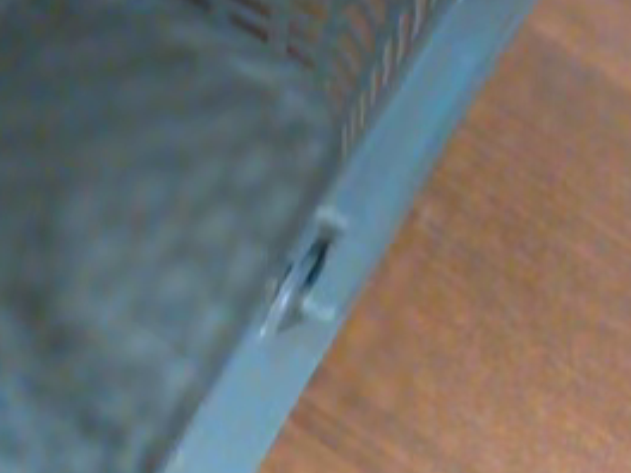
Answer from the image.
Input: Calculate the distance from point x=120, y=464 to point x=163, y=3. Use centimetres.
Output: 25.0 cm.
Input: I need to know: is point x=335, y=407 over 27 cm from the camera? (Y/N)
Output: Y.
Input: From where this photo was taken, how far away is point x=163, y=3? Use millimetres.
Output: 431 mm.
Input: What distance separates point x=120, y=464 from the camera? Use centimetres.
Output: 39.2 cm.
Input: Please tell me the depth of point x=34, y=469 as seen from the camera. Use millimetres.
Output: 390 mm.
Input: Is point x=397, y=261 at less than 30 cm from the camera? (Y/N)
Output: N.
